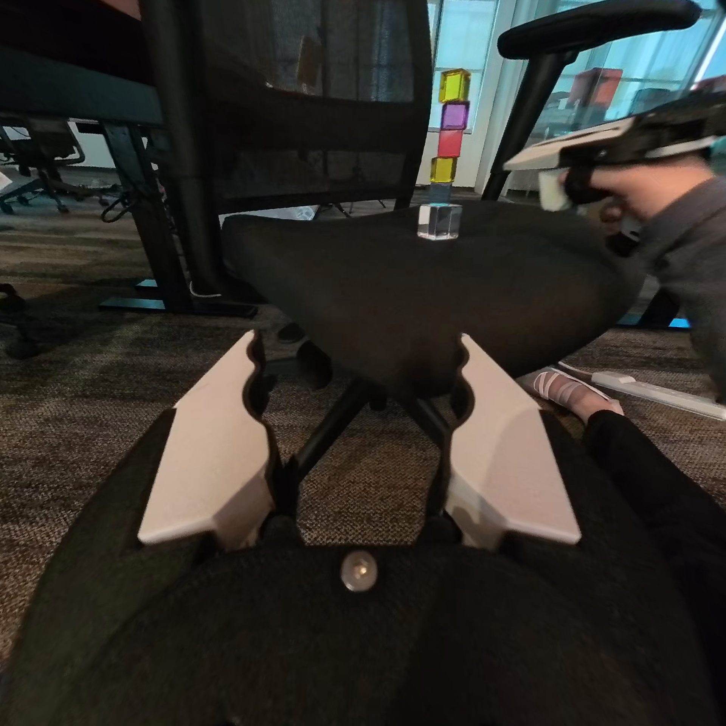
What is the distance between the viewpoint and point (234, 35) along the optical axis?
39.8 cm

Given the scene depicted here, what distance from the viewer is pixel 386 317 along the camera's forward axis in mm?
221

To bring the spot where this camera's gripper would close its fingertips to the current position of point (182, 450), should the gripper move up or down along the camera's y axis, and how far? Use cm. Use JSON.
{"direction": "down", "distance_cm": 3.7}

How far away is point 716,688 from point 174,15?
2.538 feet

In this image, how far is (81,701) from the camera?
38 millimetres

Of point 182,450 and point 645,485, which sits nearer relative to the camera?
point 182,450

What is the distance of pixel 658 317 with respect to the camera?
45.72 inches

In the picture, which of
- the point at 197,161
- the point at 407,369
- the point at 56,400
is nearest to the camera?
the point at 407,369

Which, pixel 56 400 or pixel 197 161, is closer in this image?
pixel 197 161

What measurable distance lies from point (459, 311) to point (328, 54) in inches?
20.33

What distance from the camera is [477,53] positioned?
13.610 feet

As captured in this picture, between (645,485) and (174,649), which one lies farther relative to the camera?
(645,485)

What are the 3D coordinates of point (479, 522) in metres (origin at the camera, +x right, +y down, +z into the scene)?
(0.025, 0.035, 0.067)

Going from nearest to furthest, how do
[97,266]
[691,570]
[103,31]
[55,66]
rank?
[55,66] < [103,31] < [691,570] < [97,266]

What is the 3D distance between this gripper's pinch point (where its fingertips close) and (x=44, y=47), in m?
0.495

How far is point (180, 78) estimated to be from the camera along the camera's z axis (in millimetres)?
255

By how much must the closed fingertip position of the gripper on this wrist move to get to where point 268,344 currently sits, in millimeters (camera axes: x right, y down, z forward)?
(-312, -45, 855)

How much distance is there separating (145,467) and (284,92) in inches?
22.85

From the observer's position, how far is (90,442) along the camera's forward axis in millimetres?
655

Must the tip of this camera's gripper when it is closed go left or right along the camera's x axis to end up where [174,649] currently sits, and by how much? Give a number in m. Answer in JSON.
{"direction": "left", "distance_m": 0.026}

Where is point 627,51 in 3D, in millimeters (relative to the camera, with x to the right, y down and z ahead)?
(3385, -3990, 3899)

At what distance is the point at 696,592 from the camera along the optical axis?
0.374 m

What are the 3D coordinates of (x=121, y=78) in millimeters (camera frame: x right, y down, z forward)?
(-334, -394, 422)

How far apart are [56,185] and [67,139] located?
37.6cm

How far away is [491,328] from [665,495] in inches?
20.35

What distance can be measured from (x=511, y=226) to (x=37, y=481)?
0.942 meters

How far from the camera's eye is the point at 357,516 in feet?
1.813
